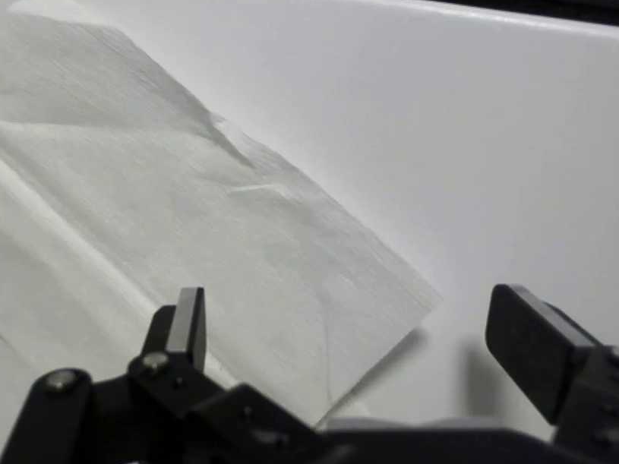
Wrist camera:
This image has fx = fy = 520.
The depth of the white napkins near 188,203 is 208mm.
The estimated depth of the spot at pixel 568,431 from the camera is 93mm.
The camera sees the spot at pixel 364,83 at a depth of 188mm.
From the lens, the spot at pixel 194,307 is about 142mm away.
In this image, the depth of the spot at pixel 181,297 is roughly 150mm.
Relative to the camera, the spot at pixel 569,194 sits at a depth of 177mm.
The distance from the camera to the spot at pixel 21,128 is 225mm.
